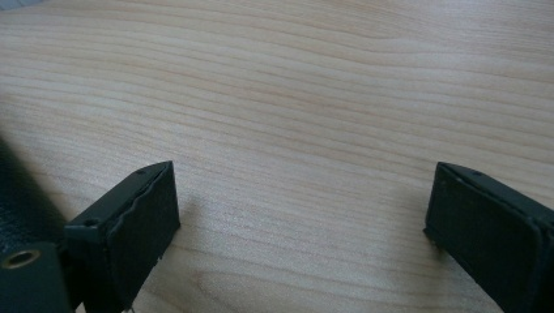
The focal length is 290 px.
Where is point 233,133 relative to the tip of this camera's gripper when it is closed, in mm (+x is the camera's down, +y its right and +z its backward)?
(-16, -26, -3)

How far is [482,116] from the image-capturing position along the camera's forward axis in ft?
0.39

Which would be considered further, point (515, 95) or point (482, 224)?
point (515, 95)

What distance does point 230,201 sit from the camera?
102 millimetres

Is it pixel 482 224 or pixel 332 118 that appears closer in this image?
pixel 482 224

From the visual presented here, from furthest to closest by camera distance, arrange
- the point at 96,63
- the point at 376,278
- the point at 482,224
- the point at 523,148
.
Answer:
1. the point at 96,63
2. the point at 523,148
3. the point at 376,278
4. the point at 482,224

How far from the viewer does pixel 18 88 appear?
0.13m

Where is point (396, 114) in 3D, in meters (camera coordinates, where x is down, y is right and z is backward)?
(-0.018, 0.051, -0.119)

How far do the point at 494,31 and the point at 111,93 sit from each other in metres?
0.19

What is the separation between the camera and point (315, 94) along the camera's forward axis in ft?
0.41

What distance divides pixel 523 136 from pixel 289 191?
3.84 inches

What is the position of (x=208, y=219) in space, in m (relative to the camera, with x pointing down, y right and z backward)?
(0.022, -0.024, -0.099)

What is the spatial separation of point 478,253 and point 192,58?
5.20 inches

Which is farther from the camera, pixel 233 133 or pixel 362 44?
pixel 362 44

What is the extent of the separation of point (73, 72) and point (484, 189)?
0.17m

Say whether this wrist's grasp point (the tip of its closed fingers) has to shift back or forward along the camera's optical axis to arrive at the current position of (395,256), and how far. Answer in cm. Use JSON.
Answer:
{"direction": "back", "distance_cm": 1.9}

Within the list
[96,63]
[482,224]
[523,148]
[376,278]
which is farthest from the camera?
[96,63]

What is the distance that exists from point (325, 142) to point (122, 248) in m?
0.08

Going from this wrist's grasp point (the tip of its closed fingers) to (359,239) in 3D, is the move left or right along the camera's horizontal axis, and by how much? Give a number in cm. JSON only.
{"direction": "right", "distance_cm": 1.9}

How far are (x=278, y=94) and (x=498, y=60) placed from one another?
0.11 metres

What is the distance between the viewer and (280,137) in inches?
4.50

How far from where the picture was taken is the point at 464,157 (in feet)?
0.36

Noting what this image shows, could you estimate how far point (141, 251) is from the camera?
6.8cm

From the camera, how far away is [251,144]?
0.11 meters

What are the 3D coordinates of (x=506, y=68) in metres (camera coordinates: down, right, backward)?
(-0.041, 0.107, -0.131)

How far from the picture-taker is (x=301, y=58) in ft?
0.44

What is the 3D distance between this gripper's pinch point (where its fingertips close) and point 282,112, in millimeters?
27
